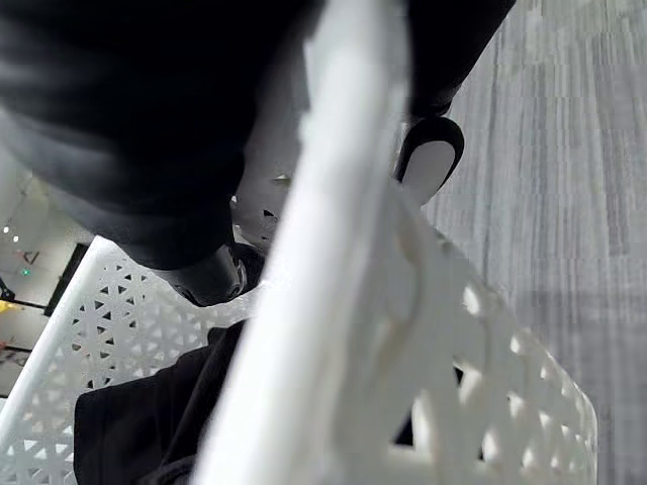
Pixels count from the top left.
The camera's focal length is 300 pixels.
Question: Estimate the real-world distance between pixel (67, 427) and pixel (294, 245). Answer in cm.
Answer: Approximately 16.5 centimeters.

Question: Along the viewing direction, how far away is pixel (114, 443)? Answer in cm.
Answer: Approximately 14.1 centimeters.

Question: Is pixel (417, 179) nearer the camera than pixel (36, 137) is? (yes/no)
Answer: No.

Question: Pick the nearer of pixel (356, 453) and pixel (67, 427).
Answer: Pixel (356, 453).

